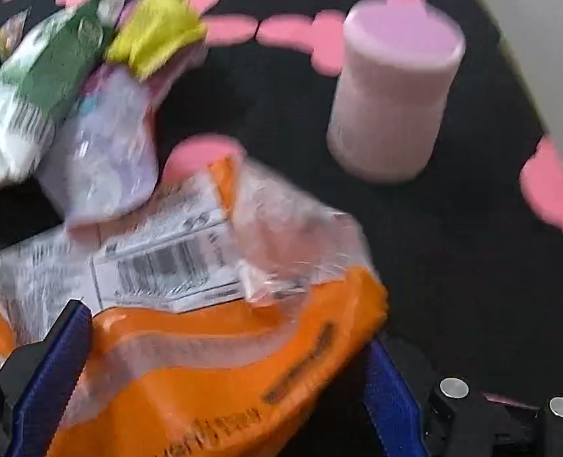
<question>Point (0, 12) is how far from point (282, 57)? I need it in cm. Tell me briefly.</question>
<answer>roughly 33.4 centimetres</answer>
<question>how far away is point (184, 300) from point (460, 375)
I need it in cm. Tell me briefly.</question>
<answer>Approximately 10.6 centimetres.</answer>
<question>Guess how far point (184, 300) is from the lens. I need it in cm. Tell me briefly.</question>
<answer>Approximately 13.0 centimetres.</answer>
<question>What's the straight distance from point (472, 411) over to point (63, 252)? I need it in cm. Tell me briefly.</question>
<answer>I'd say 15.5 centimetres.</answer>
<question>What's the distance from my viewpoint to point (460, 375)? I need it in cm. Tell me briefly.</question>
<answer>About 13.8 centimetres.</answer>
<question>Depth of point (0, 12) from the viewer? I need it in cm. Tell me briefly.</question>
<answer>Roughly 31.7 centimetres.</answer>
